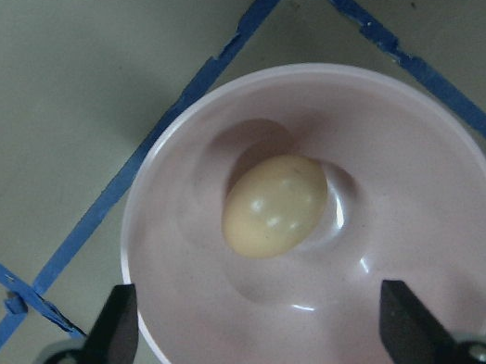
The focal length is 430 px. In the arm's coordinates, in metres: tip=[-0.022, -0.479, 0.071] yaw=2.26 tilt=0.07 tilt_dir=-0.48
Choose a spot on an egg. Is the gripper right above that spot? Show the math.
Egg: at (274, 207)
Spot straight below the gripper: (254, 256)
Error right in the image ≈ 0.008 m
Error up in the image ≈ 0.024 m
Image right, in the arm's axes = (cos(yaw), sin(yaw)) = (cos(2.26), sin(2.26)) = (-0.636, 0.772)
Image up, in the arm's axes = (-sin(yaw), cos(yaw)) = (-0.772, -0.636)
Move = error right * image right + error up * image up = 0.008 * (-0.636, 0.772) + 0.024 * (-0.772, -0.636) = (-0.024, -0.009) m
Target = tip + move = (-0.022, -0.479) + (-0.024, -0.009) = (-0.046, -0.488) m
Distance to move = sqrt((-0.024)^2 + (-0.009)^2) = 0.026 m
Lined up (within 0.02 m)? 0.026 >= 0.02, so no
